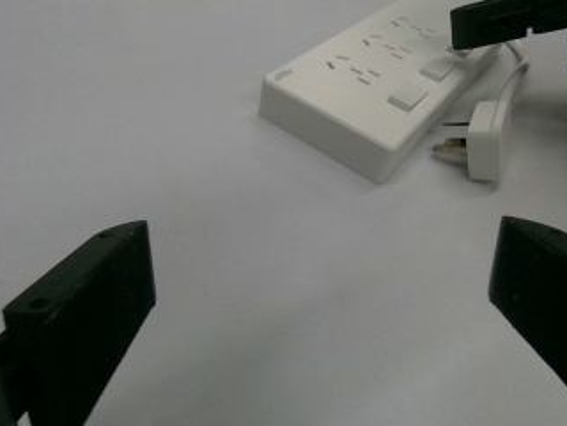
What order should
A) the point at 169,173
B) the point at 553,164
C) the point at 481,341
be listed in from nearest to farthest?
the point at 481,341, the point at 169,173, the point at 553,164

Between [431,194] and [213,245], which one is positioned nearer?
[213,245]

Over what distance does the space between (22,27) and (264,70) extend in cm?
17.3

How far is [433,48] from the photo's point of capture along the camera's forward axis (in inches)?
10.40

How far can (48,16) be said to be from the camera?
0.920 ft

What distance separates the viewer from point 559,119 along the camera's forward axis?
27.1 centimetres

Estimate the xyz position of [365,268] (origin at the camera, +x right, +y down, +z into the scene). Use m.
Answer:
(0.037, 0.025, 0.173)

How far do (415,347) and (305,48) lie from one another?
23.1 centimetres

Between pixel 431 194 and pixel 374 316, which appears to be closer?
pixel 374 316

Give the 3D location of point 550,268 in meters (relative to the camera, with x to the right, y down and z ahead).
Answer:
(0.052, 0.011, 0.075)

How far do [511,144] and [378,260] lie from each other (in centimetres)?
14.1

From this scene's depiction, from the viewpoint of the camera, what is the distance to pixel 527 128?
0.26 m

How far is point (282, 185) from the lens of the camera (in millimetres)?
200

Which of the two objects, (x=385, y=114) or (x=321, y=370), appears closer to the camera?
(x=321, y=370)

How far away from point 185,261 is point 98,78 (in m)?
0.15

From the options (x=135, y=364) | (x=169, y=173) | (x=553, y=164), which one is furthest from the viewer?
(x=553, y=164)

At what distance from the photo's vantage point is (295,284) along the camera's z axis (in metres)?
0.16

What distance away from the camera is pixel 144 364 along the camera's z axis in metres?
0.14

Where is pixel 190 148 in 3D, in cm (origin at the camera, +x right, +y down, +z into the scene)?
(-5.1, -3.5, 21.0)

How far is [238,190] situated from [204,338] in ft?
0.25

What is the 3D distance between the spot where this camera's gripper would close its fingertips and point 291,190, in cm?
8.7

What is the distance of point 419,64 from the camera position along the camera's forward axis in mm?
248

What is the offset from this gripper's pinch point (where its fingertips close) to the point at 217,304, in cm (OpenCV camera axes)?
(-3.6, 2.9, 4.1)

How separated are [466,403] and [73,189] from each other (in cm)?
19.1

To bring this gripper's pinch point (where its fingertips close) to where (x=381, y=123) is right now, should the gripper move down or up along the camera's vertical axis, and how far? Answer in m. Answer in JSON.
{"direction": "up", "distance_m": 0.055}

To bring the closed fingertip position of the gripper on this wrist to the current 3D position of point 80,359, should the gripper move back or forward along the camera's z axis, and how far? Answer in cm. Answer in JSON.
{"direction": "back", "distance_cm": 4.7}

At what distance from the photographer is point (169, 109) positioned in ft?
0.75
